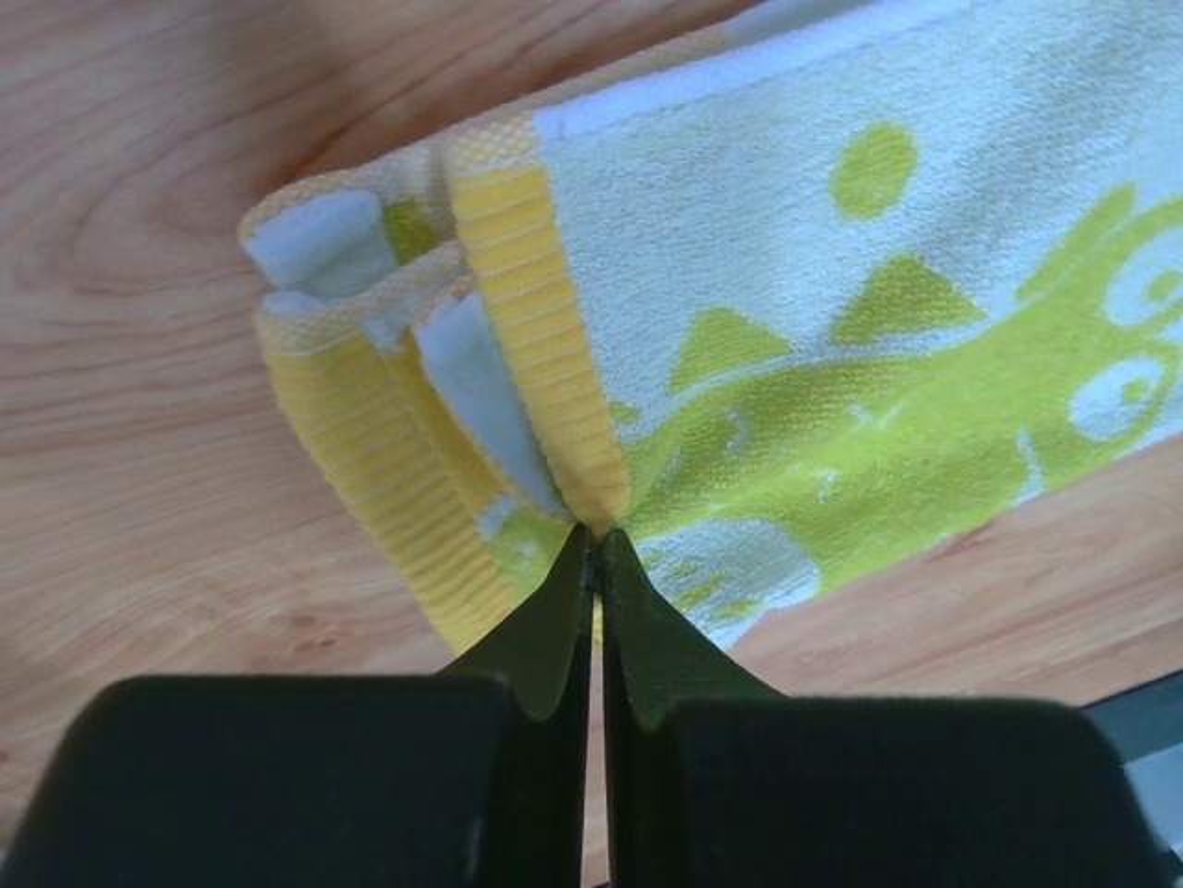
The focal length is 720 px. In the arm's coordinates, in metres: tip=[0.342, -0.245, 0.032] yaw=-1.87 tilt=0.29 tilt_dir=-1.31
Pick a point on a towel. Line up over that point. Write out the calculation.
Towel: pixel (803, 287)
Spot straight below the gripper: (594, 534)
Offset right in the image ≈ 0.038 m
Offset up in the image ≈ 0.052 m
Image right, in the arm's axes = (cos(yaw), sin(yaw)) = (cos(-1.87), sin(-1.87)) = (-0.295, -0.956)
Image up, in the arm's axes = (-sin(yaw), cos(yaw)) = (0.956, -0.295)
Move = offset right × image right + offset up × image up = 0.038 × (-0.295, -0.956) + 0.052 × (0.956, -0.295) = (0.039, -0.052) m
Goal = tip + move = (0.342, -0.245) + (0.039, -0.052) = (0.381, -0.297) m
Distance to move = √(0.039² + (-0.052)²) = 0.065 m
Lined up before the move (within 0.02 m)? 0.065 ≥ 0.02, so no
